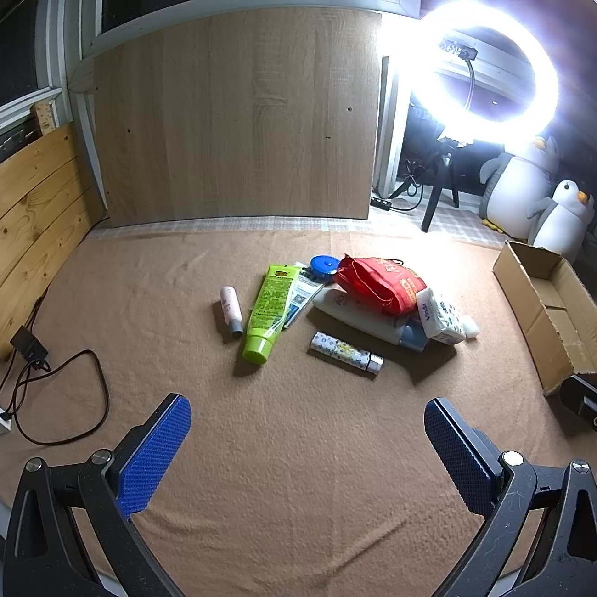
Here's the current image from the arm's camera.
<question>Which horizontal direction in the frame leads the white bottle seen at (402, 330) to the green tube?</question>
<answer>Left.</answer>
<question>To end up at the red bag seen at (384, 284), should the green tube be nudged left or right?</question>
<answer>Right.</answer>
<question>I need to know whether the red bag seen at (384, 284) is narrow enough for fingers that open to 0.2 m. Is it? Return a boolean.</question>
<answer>True</answer>
